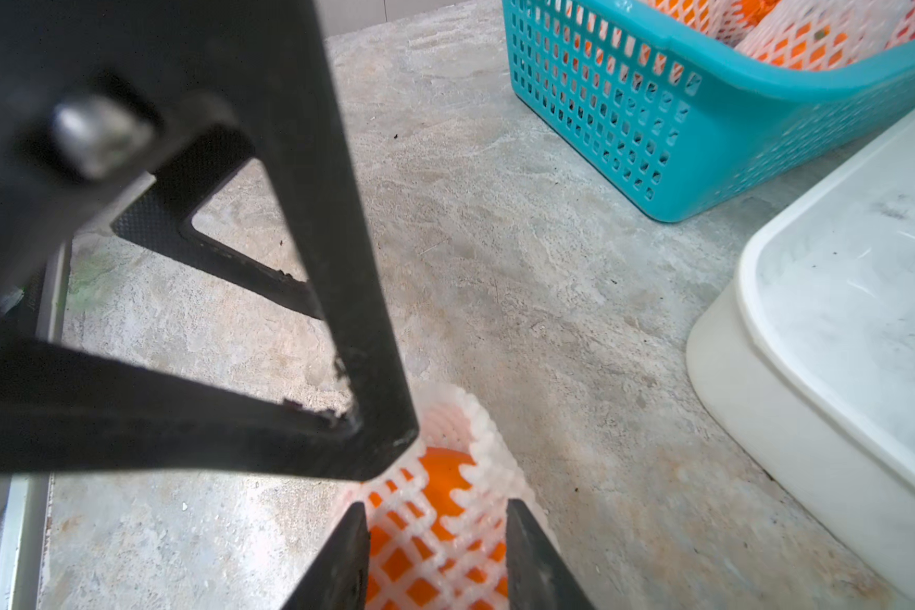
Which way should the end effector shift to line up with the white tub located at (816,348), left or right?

right

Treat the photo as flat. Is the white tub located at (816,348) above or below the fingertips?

Above.

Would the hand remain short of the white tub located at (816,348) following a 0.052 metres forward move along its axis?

Yep.

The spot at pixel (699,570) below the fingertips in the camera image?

Yep.

